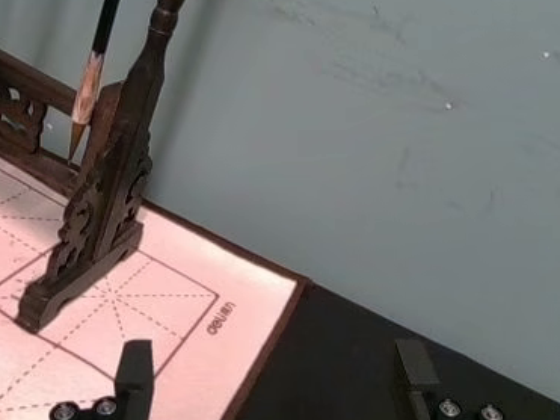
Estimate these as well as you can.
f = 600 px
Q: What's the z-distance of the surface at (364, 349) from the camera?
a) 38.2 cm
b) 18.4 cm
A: a
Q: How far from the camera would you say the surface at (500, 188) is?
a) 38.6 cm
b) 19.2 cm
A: a
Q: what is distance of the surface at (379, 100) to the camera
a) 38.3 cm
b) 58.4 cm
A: a
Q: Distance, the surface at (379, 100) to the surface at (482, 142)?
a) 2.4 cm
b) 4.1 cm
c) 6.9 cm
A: c
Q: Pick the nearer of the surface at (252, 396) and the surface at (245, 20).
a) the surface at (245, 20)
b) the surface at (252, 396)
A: b
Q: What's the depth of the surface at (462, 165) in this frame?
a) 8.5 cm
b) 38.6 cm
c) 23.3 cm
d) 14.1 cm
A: b
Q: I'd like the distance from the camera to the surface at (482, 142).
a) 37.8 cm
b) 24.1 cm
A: a
